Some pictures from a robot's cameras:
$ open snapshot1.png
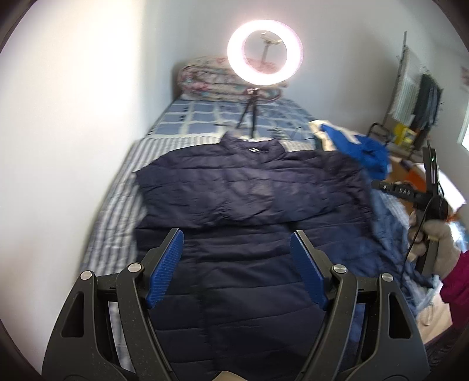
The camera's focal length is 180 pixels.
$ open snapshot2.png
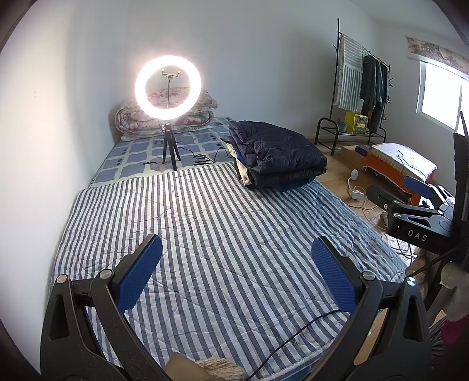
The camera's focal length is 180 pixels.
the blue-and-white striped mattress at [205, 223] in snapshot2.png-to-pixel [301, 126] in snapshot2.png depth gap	163.7 cm.
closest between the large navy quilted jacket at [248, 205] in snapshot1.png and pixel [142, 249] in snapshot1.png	Pixel [142, 249] in snapshot1.png.
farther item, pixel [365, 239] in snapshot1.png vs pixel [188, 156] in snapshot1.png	Pixel [188, 156] in snapshot1.png.
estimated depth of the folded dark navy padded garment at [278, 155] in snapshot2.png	53.2 cm.
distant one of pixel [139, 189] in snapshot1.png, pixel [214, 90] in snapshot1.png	Pixel [214, 90] in snapshot1.png.
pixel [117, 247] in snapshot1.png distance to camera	27.2 cm.
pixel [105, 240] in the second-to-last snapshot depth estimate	27.4 cm.
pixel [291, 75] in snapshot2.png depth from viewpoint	170.9 cm.
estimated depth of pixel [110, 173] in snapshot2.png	74.1 cm.
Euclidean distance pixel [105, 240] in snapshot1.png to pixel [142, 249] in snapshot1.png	9.4 cm.
